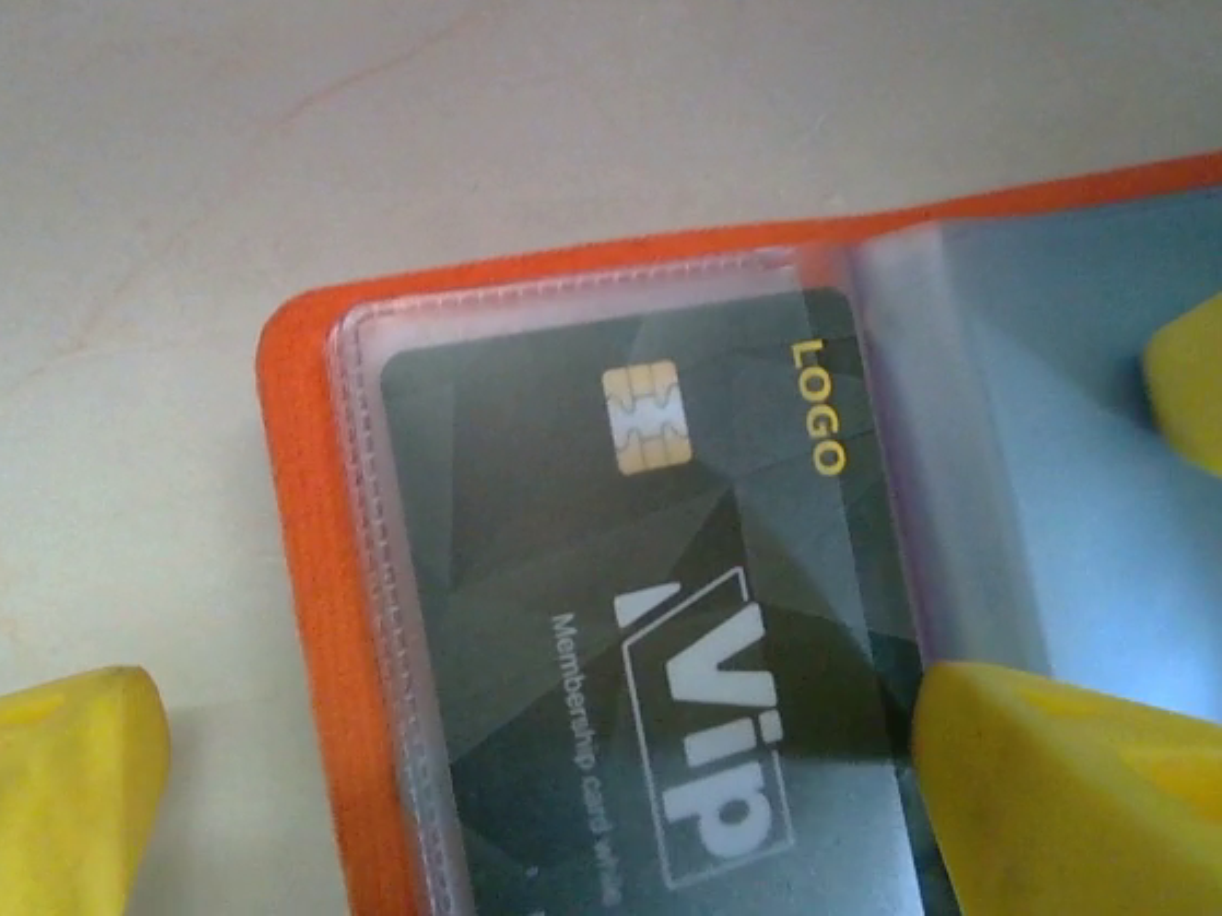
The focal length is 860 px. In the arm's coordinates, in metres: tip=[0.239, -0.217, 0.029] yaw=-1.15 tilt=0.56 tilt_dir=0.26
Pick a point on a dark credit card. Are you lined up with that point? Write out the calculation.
Dark credit card: pixel (676, 663)
Where the gripper would land: (537, 710)
Error right in the picture ~ 0.014 m
Error up in the picture ~ 0.006 m
Picture right, in the arm's axes = (cos(yaw), sin(yaw)) = (cos(-1.15), sin(-1.15)) = (0.408, -0.913)
Picture up, in the arm's axes = (-sin(yaw), cos(yaw)) = (0.913, 0.408)
Move = error right * picture right + error up * picture up = 0.014 * (0.408, -0.913) + 0.006 * (0.913, 0.408) = (0.011, -0.010) m
New position = tip + move = (0.239, -0.217) + (0.011, -0.010) = (0.250, -0.227) m
Distance to move = sqrt(0.011**2 + (-0.010)**2) = 0.015 m
Lined up (within 0.02 m)? 0.015 < 0.02, so yes
